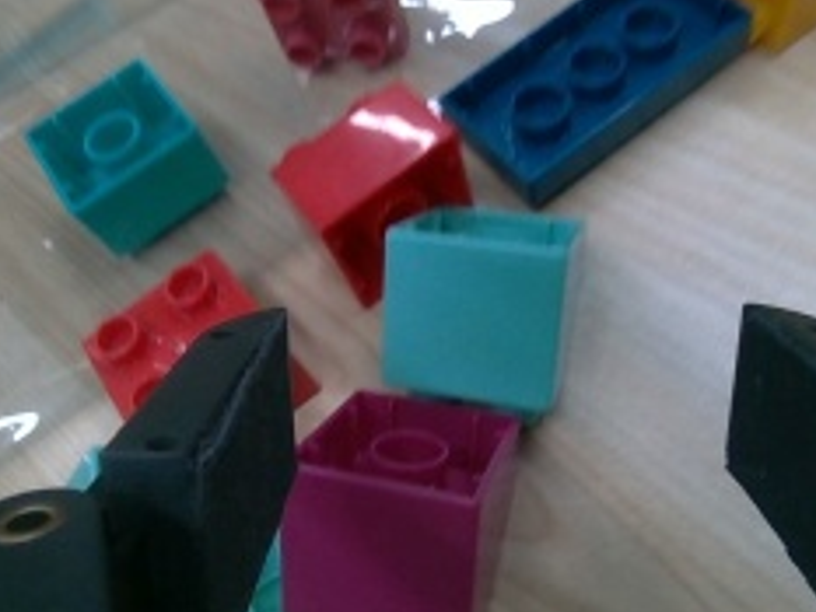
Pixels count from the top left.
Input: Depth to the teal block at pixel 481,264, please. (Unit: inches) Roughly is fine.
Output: 5 inches
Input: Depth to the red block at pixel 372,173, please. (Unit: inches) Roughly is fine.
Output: 5 inches
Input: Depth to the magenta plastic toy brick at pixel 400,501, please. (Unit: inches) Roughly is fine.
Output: 4 inches
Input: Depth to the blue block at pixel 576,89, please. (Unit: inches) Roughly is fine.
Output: 6 inches
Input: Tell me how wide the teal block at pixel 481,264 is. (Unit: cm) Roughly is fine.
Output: 3 centimeters
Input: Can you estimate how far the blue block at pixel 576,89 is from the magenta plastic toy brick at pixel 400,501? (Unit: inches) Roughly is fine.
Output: 4 inches
